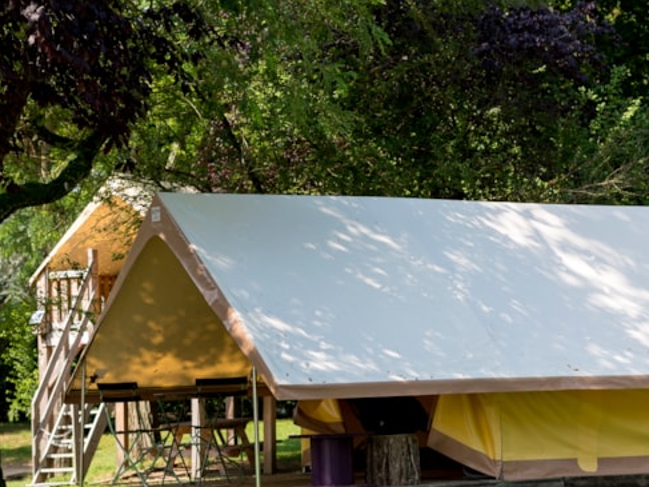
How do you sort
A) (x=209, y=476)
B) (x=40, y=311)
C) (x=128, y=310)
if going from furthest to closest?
(x=40, y=311), (x=209, y=476), (x=128, y=310)

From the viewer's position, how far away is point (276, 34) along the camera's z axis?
1401 centimetres

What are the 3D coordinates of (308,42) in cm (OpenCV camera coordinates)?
(-16, -207, 1459)

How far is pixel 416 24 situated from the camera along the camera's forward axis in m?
19.3

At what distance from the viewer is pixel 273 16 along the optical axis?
13.7 m

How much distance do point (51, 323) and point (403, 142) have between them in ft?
20.6

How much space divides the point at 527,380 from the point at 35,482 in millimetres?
9993

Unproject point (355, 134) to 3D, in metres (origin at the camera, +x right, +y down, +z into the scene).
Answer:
(0.42, -1.51, 19.46)

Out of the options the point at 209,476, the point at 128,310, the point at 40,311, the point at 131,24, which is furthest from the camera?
the point at 40,311

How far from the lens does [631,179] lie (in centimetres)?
1939

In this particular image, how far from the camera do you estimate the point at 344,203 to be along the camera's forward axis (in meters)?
13.8

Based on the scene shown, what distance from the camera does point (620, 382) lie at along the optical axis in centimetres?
1228

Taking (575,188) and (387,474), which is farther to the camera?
(575,188)

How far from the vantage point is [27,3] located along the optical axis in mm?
9325

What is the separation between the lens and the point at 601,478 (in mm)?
12707

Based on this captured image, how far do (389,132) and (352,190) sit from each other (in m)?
1.44

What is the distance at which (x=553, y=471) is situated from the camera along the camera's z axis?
1254cm

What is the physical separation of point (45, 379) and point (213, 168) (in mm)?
4566

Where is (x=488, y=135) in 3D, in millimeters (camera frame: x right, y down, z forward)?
(2291, -1509, 19651)

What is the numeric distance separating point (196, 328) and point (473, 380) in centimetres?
402

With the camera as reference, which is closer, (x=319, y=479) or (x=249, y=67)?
(x=319, y=479)

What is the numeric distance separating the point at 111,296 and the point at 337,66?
14.0 feet

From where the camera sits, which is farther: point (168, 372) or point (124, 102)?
point (168, 372)
